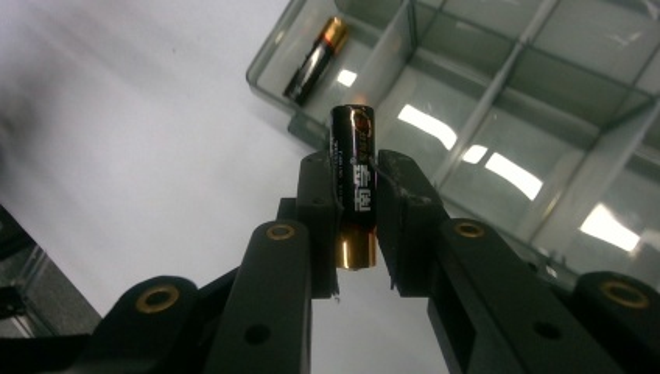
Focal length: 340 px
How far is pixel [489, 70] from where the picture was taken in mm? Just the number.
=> 153
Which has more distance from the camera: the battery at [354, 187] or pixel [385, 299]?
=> pixel [385, 299]
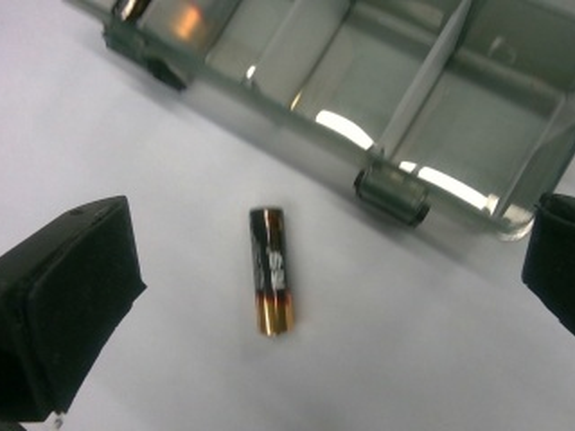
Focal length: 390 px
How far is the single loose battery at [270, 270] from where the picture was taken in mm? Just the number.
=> 151
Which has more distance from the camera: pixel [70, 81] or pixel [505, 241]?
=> pixel [70, 81]
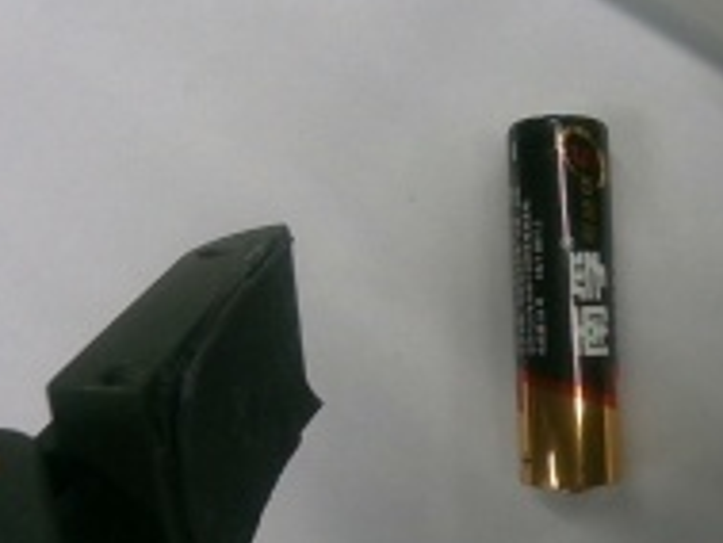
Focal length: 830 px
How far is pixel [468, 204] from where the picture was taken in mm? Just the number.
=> 123
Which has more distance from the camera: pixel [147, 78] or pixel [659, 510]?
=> pixel [147, 78]
